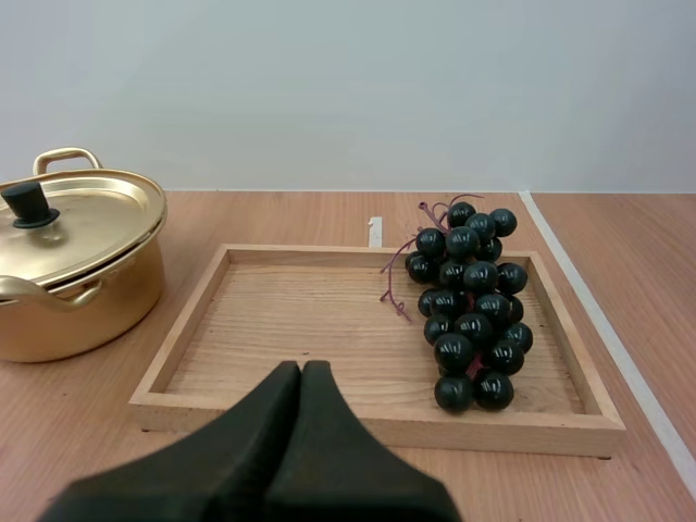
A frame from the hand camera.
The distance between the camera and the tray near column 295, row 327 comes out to 29.6 centimetres.
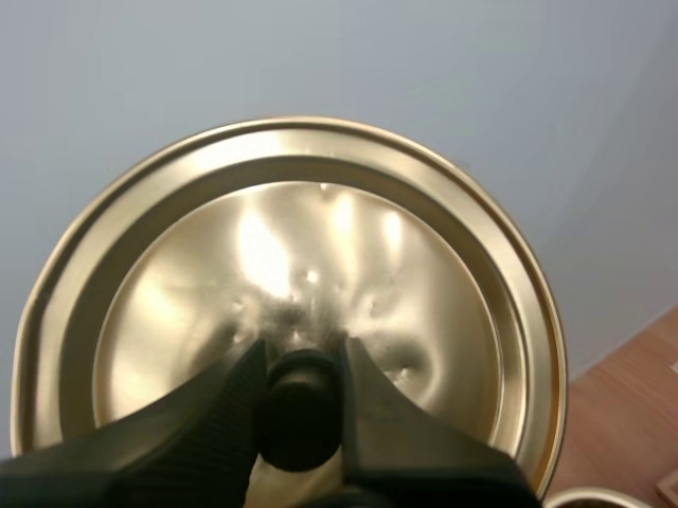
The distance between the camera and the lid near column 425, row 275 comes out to 14.6 centimetres.
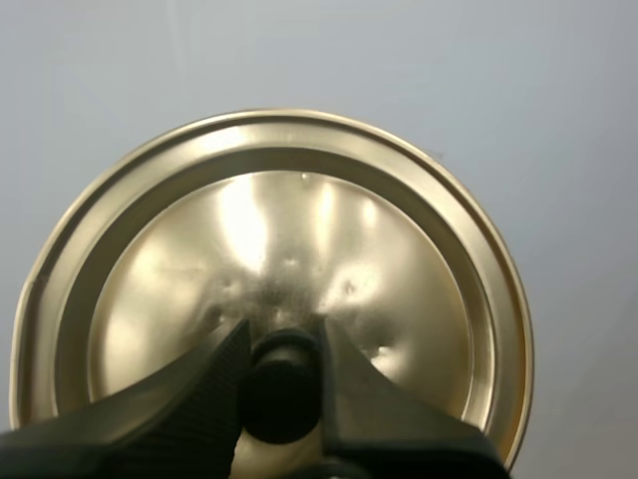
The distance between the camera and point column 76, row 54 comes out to 28.0 centimetres.
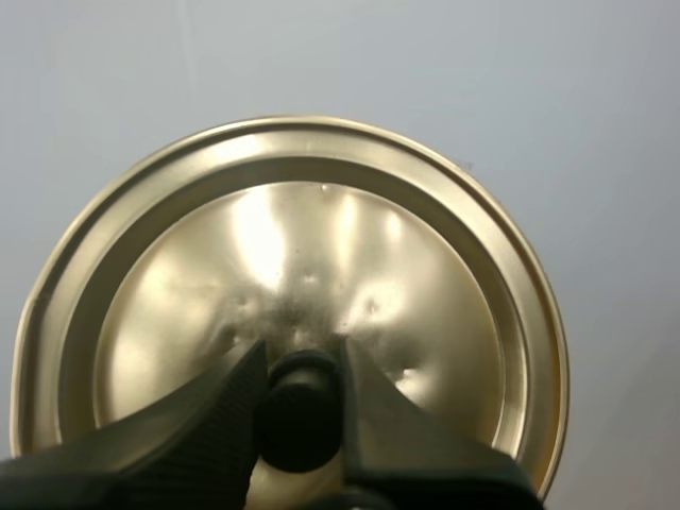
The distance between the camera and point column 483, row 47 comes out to 29.1 centimetres.
